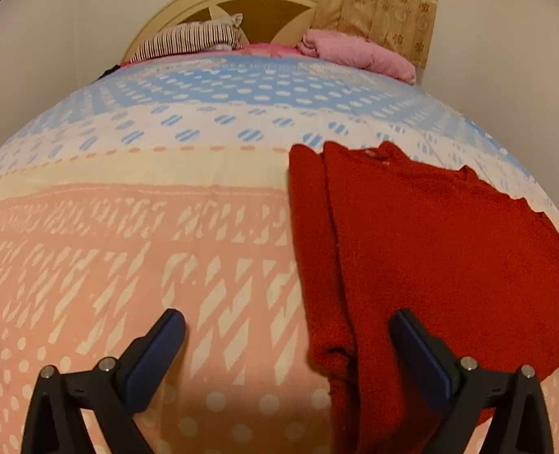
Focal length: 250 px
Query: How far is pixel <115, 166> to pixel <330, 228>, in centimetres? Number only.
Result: 21.9
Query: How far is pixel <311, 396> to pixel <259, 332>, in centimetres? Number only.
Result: 4.2
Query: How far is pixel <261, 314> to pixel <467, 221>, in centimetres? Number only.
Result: 21.1
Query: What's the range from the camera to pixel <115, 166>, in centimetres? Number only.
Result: 21.1
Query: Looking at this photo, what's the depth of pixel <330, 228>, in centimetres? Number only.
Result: 14.6
